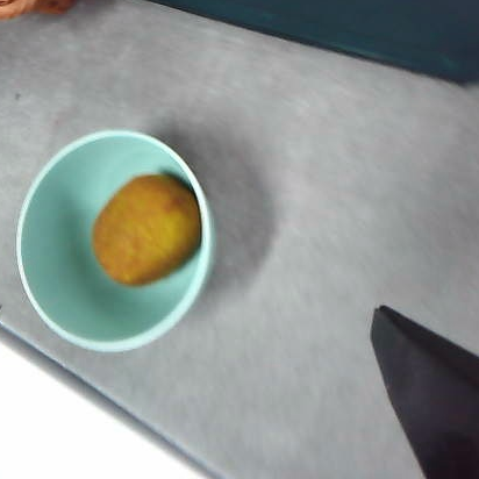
Question: Must the jaws be moved left so they line up with the yellow-brown fruit seen at (145, 229)? True or false?
Answer: True

Question: Forward distance along the approach axis, fingertips to the bowl seen at (48, 269)? (Unit: centimetres) No need to be exact.
Answer: That'd be 18 centimetres.

Question: Along the approach vector, what's the offset from the TCP to the yellow-brown fruit seen at (145, 229)? (Unit: centimetres) No need to be exact.
Answer: Approximately 16 centimetres.

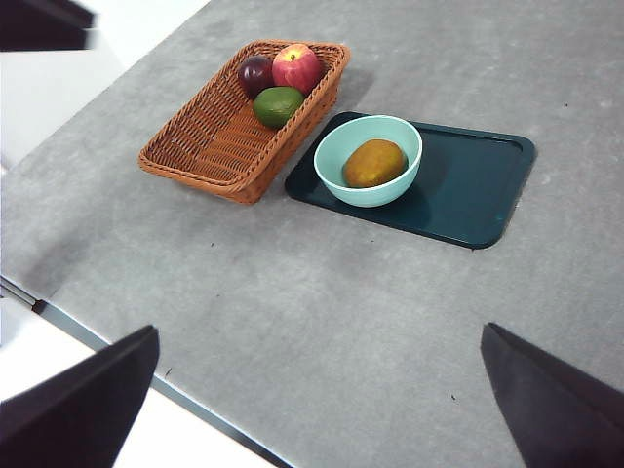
Question: Must the jaws be moved left so they line up with the orange-brown fruit seen at (373, 164)? True or false?
Answer: False

Question: Forward distance along the approach axis, fingertips to the mint-teal bowl seen at (394, 191)? (Unit: centimetres) No need to be exact.
Answer: That'd be 33 centimetres.

Question: Along the approach vector, what's the offset from the TCP to the plate seen at (468, 186)? (Unit: centimetres) No need to be exact.
Answer: Approximately 37 centimetres.

